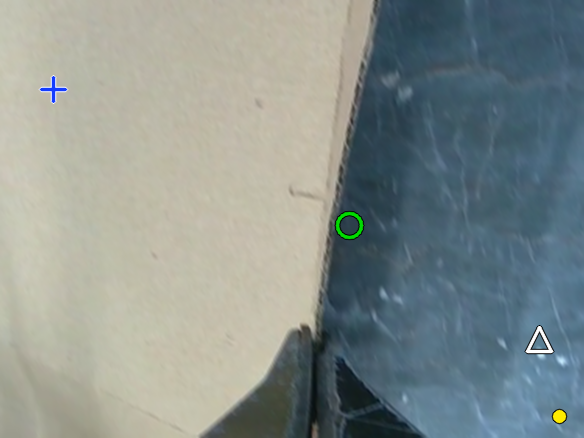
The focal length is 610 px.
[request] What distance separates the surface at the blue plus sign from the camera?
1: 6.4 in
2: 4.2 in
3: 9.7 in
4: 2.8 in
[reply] 3
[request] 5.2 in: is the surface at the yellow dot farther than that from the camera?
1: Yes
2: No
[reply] 1
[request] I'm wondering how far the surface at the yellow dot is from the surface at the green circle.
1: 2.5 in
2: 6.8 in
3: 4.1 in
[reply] 3
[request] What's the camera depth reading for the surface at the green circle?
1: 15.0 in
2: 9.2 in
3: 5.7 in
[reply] 2
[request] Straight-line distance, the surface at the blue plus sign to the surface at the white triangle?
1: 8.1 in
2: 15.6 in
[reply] 1
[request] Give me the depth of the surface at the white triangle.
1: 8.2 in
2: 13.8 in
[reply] 1
